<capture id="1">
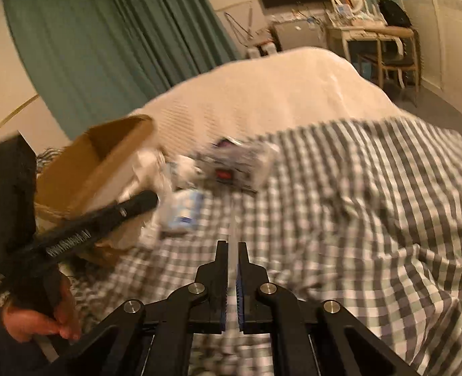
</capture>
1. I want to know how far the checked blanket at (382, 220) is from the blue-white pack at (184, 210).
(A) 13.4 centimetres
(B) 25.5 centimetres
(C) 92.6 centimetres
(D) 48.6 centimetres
B
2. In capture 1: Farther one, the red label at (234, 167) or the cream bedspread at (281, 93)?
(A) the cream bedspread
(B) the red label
A
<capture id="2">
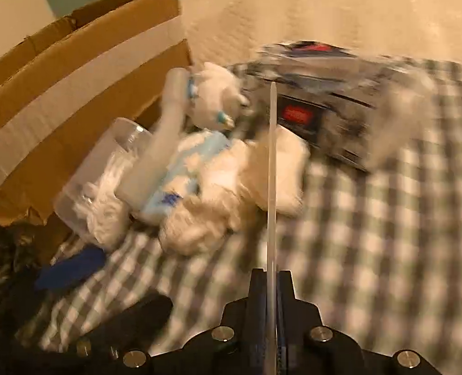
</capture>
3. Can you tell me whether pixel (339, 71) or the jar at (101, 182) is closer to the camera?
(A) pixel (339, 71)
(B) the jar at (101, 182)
A
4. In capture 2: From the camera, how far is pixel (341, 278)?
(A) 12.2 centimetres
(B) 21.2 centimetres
A
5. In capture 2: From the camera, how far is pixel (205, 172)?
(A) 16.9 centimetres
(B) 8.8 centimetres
A
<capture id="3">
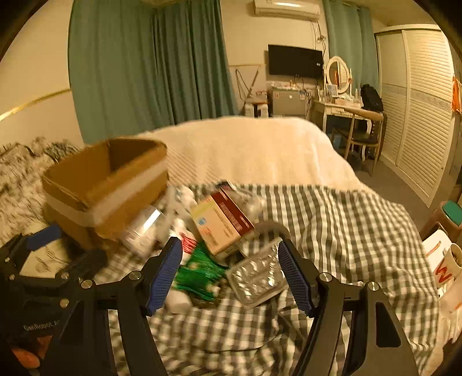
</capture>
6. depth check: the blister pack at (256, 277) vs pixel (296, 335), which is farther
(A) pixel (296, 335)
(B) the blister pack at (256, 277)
B
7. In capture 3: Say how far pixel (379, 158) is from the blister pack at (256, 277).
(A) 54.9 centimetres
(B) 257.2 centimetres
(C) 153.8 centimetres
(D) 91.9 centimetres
B
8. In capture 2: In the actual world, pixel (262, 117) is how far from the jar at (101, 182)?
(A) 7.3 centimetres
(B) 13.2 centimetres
B
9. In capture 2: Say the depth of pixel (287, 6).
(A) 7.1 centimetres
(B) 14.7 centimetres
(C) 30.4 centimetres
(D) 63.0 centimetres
C
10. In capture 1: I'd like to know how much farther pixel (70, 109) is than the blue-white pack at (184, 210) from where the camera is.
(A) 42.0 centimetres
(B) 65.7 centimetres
B
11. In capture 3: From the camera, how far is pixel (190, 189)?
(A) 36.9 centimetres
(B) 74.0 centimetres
A
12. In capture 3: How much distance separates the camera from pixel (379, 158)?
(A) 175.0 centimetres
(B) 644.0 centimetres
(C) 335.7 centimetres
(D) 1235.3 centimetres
A
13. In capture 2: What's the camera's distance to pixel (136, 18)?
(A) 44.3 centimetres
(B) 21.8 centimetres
B
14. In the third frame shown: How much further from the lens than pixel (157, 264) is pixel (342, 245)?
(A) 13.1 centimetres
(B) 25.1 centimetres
A
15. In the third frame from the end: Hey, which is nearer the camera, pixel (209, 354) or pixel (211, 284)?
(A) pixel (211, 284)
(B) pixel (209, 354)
A
